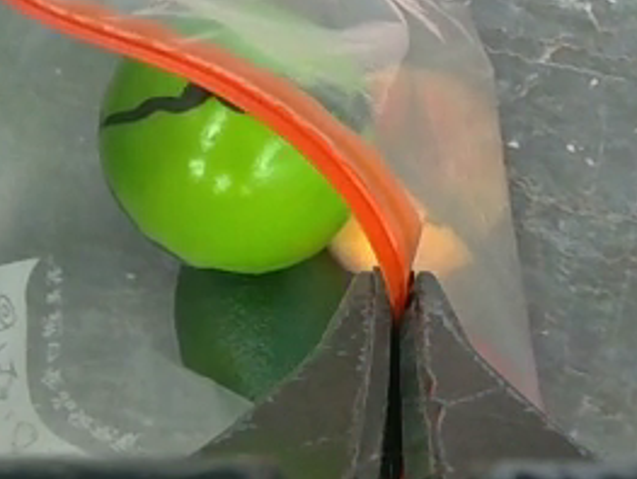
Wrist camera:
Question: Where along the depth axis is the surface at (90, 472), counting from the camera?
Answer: ~0.036 metres

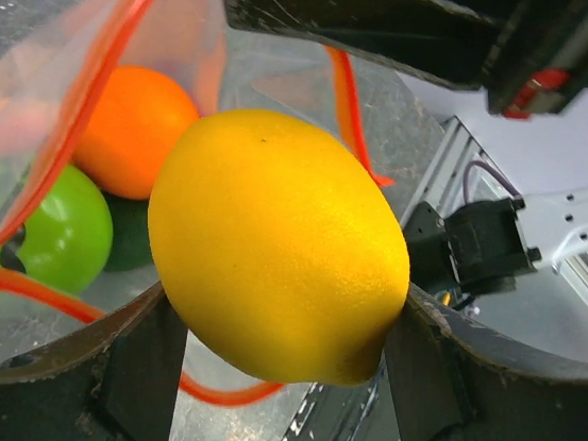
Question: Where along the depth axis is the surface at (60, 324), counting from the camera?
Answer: ~0.283 metres

